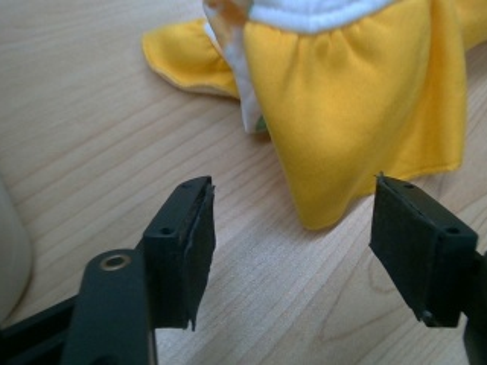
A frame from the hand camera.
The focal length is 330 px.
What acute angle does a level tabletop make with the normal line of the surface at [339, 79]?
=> Roughly 58 deg
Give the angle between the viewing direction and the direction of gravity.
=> Roughly 29 deg
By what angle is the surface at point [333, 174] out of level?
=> Roughly 59 deg
